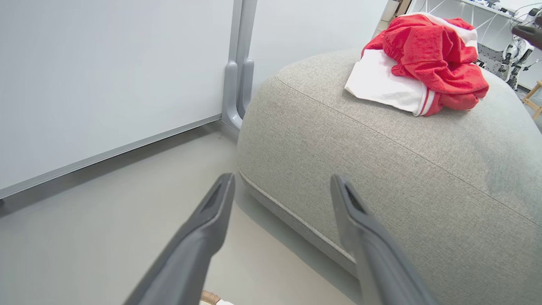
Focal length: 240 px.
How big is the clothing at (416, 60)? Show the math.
Real size ≈ 18.8 cm
Endpoints: (367, 45), (486, 82)
Size in pixels = √((486 - 367)² + (82 - 45)²) = 125 px
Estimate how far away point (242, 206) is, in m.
0.595
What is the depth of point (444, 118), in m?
0.364
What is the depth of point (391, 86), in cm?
35.2
